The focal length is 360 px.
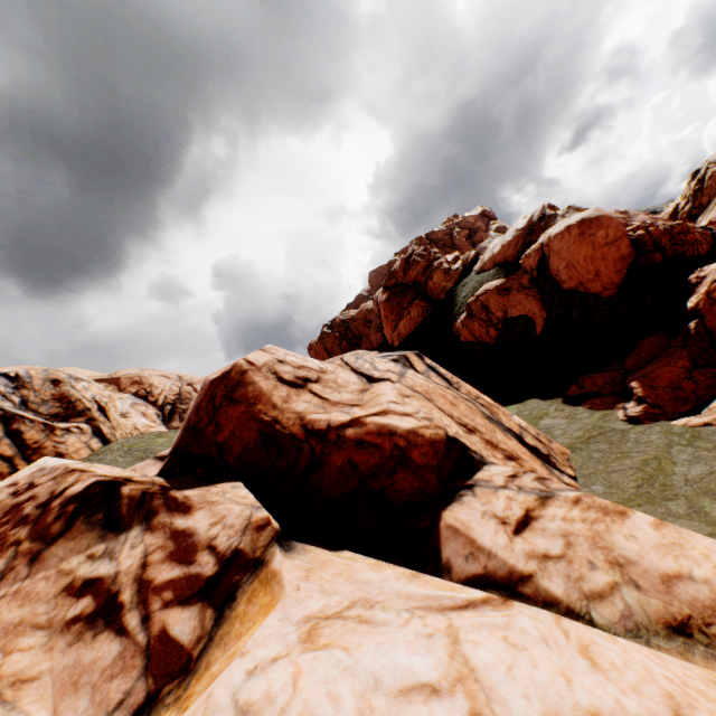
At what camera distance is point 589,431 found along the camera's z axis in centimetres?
1553

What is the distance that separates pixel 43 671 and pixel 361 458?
18.2 ft

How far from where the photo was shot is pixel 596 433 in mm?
15125

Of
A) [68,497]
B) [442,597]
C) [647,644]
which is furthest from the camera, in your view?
[68,497]

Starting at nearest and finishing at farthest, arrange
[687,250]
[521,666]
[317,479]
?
1. [521,666]
2. [317,479]
3. [687,250]

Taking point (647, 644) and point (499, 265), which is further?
point (499, 265)

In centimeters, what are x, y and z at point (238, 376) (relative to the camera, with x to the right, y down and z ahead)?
(-295, 46, 886)

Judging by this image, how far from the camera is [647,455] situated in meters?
12.5

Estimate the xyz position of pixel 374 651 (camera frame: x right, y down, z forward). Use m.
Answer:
(0.14, 2.55, 3.10)

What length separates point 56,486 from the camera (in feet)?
22.1

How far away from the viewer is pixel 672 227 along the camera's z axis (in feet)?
65.6

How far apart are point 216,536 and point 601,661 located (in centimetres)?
522

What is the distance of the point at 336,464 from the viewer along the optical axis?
26.2 feet

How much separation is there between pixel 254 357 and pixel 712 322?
64.2ft

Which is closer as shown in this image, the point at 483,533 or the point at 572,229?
the point at 483,533

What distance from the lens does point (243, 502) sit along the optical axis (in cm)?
650

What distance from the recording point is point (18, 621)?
15.9 feet

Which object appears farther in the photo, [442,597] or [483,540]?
[483,540]

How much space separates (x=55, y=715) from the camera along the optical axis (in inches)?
163

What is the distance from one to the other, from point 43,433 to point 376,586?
47593 millimetres

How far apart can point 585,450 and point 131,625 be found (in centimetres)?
1545

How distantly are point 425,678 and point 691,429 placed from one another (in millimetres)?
15237

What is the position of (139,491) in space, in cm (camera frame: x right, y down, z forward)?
(-392, 240, 642)
